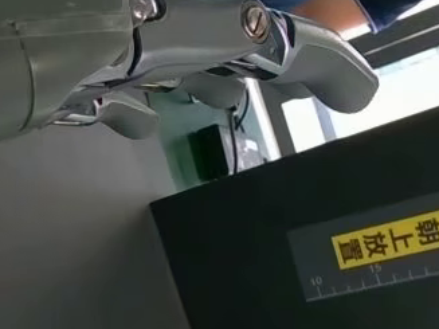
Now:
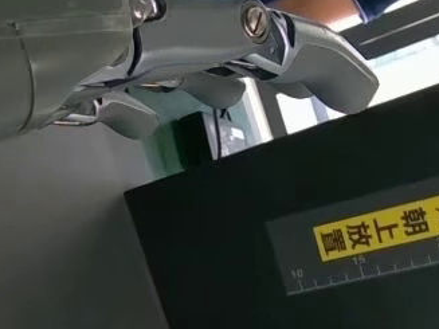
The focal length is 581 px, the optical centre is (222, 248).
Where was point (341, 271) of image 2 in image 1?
[358, 279]
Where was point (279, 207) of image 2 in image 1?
[300, 218]
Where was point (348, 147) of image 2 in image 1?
[363, 161]
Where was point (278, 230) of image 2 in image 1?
[298, 239]
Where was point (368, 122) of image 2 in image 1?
[381, 139]
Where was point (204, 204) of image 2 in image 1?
[227, 215]
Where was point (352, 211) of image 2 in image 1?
[368, 222]
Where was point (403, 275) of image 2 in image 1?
[418, 283]
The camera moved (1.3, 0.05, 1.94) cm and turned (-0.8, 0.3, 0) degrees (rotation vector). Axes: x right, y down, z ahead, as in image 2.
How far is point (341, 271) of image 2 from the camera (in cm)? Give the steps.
Same point in image 1: (358, 279)
Lens distortion: small
Without the rotation = (358, 279) rotated by (0.8, -0.3, 0) degrees = (355, 271)
Shift in x = 355 - 341 = 14 px
Pixels from centre = 355 - 222 = 133 px
Depth = (focal length * move right - pixels from centre * move ahead) / shift = (581 * 1.3 - 133 * 1.94) / 14 = (755.3 - 258.02) / 14 = 497.28 / 14 = 35.5 cm
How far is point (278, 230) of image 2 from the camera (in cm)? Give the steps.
Same point in image 1: (298, 239)
Lens distortion: small
Without the rotation = (298, 239) rotated by (0.8, -0.3, 0) degrees = (295, 231)
Shift in x = 295 - 278 = 17 px
Pixels from centre = 295 - 222 = 73 px
Depth = (focal length * move right - pixels from centre * move ahead) / shift = (581 * 1.3 - 73 * 1.94) / 17 = (755.3 - 141.62) / 17 = 613.68 / 17 = 36.1 cm
